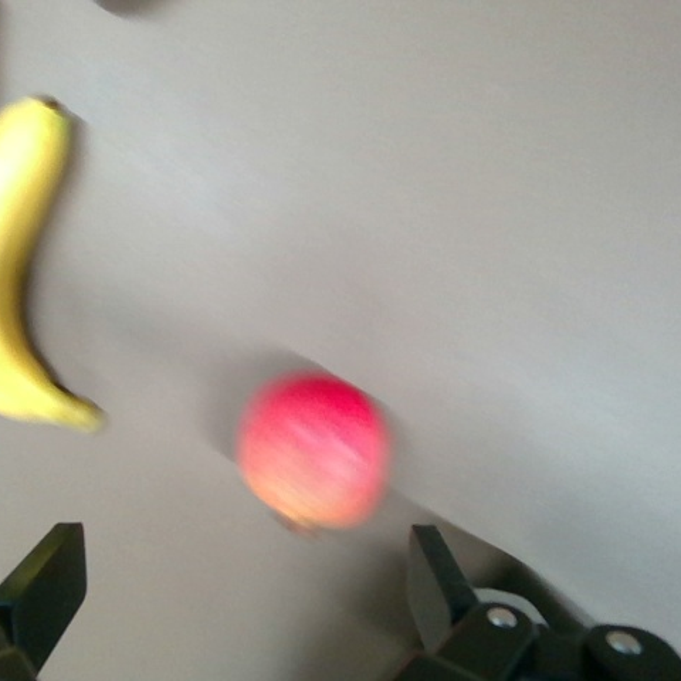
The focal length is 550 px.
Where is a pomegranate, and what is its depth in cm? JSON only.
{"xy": [312, 457], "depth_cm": 26.2}
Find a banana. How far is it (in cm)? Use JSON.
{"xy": [0, 199], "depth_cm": 30.3}
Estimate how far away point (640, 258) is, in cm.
31.1
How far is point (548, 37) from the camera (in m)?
0.305
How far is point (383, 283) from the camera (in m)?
0.323
